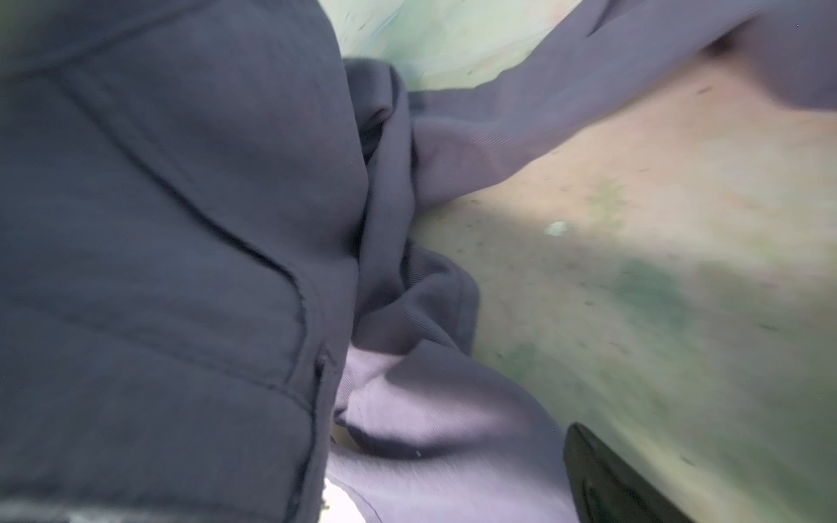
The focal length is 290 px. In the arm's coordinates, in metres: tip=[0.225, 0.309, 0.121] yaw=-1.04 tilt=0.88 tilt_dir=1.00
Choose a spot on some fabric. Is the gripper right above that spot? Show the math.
Fabric: pixel (260, 124)
Where the gripper would land: (503, 403)
Offset right in the image ≈ -0.041 m
Offset up in the image ≈ 0.100 m
Image right, in the arm's axes = (cos(yaw), sin(yaw)) = (cos(-1.04), sin(-1.04)) = (0.506, -0.862)
Image up, in the arm's axes = (-sin(yaw), cos(yaw)) = (0.862, 0.506)
Move = offset right · image right + offset up · image up = -0.041 · (0.506, -0.862) + 0.100 · (0.862, 0.506) = (0.065, 0.086) m
Target = tip + move = (0.225, 0.309) + (0.065, 0.086) = (0.290, 0.395) m
Distance to move = √(0.065² + 0.086²) = 0.108 m
Lined up (within 0.02 m)? 0.108 ≥ 0.02, so no
